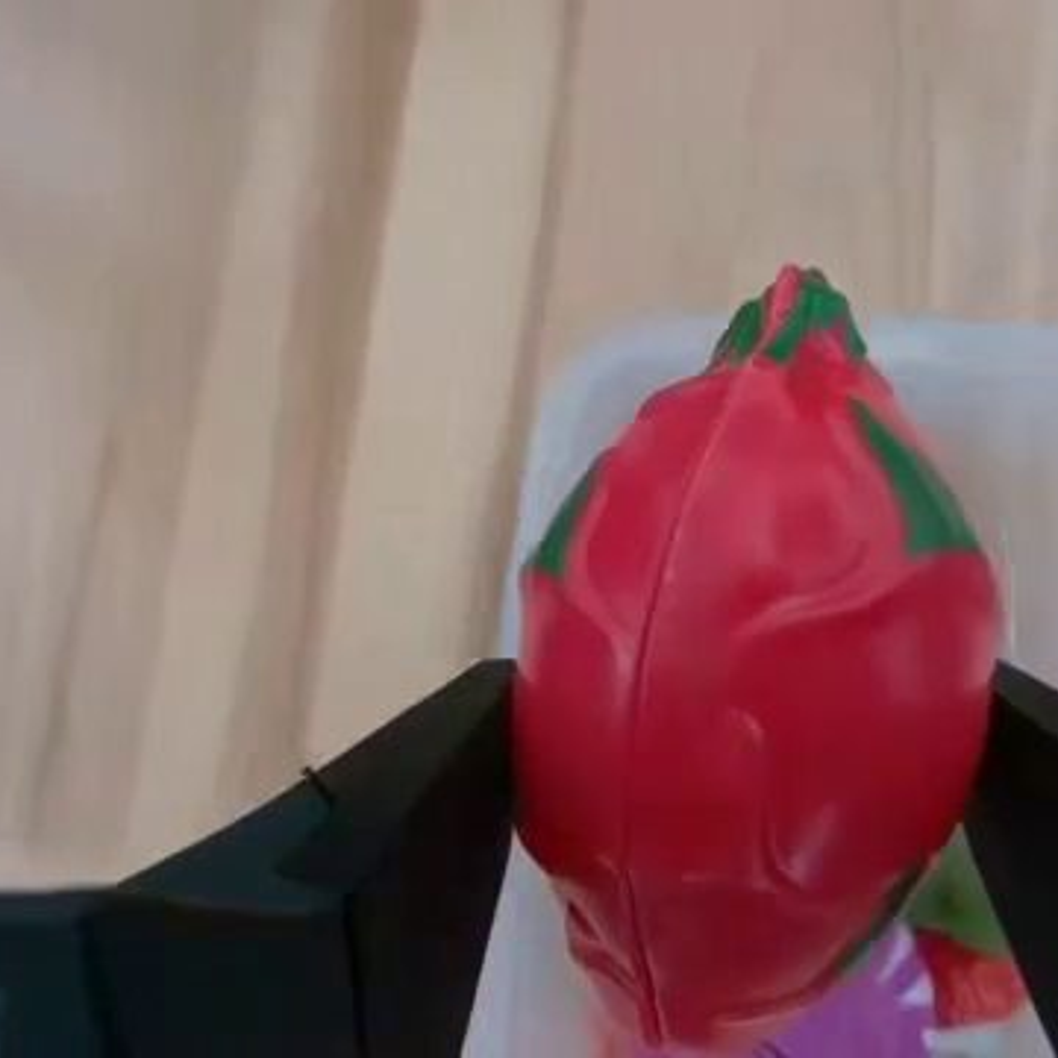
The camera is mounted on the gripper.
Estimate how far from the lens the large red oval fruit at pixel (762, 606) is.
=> approximately 8.0 centimetres
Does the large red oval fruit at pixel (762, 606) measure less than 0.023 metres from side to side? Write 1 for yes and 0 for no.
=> 0
